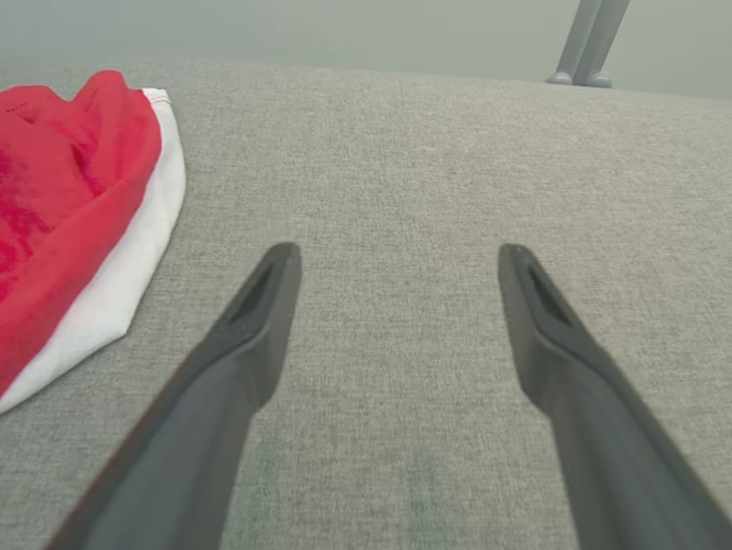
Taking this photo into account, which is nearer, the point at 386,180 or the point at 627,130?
the point at 386,180

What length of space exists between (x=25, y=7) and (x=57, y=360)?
0.63m

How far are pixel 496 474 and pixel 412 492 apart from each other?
2.7cm

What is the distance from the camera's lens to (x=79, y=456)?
153 millimetres

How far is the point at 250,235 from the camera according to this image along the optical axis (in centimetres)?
21.6

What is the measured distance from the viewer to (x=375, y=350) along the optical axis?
0.18m

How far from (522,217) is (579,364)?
0.17m

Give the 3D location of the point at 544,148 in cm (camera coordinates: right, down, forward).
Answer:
(10.6, -7.5, 28.1)

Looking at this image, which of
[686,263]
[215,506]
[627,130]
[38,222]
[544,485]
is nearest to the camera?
[215,506]

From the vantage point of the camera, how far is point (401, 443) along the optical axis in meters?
0.16

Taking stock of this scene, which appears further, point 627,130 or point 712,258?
point 627,130

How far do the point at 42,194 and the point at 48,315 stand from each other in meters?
0.05

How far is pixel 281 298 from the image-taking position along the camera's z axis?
0.09 m

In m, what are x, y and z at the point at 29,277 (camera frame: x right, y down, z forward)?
(-0.112, 0.001, 0.167)

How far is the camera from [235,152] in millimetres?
256

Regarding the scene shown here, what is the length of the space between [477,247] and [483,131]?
105 mm

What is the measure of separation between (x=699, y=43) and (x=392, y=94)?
604 mm

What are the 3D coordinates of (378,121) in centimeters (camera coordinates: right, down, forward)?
(0.8, -9.3, 29.0)

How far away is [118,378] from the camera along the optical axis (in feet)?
0.56

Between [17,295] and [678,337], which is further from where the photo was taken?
[678,337]

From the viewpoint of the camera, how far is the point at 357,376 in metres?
0.17

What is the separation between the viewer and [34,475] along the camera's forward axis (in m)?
0.15

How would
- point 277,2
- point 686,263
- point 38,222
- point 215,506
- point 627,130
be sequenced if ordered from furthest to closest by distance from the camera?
point 277,2, point 627,130, point 686,263, point 38,222, point 215,506
